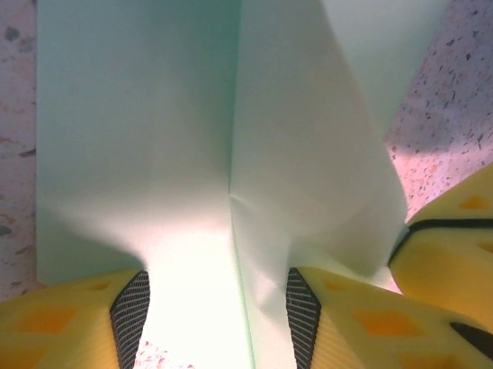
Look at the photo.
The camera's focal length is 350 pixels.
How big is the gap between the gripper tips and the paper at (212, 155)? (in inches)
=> It's 1.4 inches.
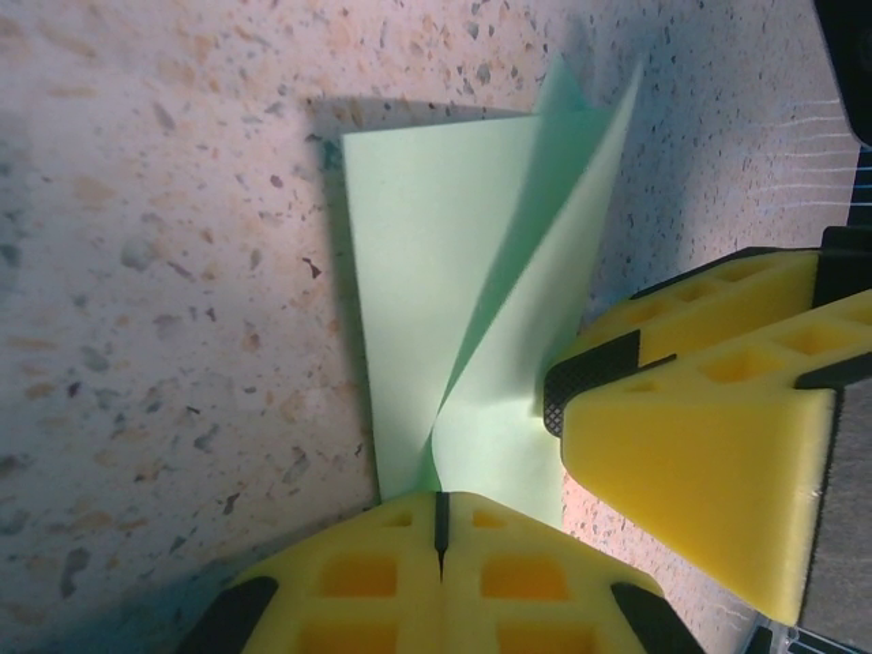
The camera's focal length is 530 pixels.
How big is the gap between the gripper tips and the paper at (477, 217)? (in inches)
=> It's 2.1 inches.
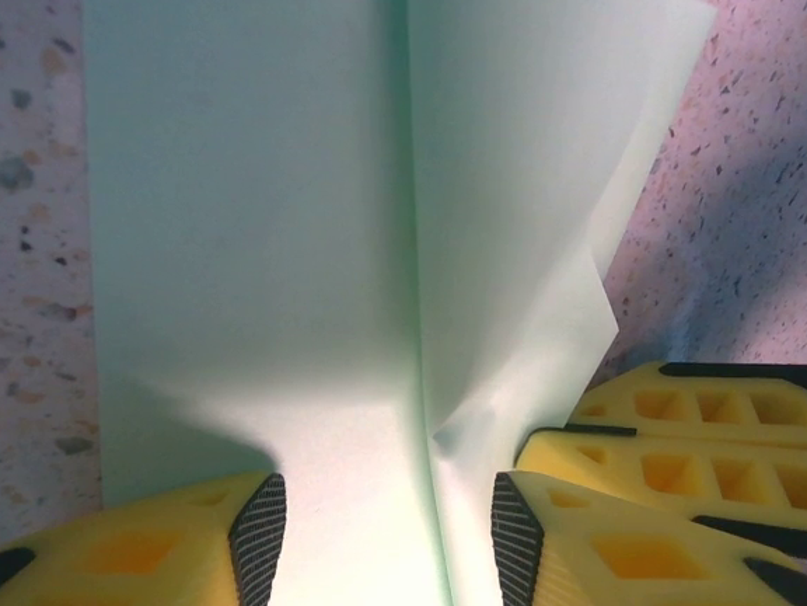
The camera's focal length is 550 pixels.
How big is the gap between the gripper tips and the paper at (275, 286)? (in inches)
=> It's 1.7 inches.
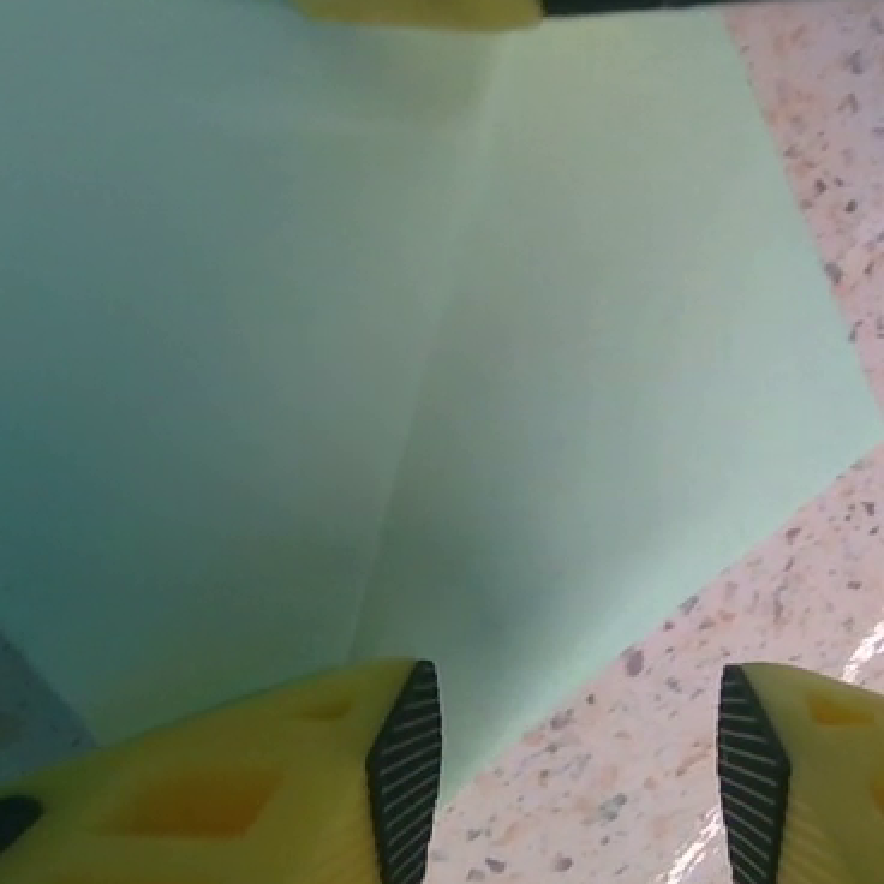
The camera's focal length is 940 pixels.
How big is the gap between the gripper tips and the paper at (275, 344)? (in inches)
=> It's 1.8 inches.
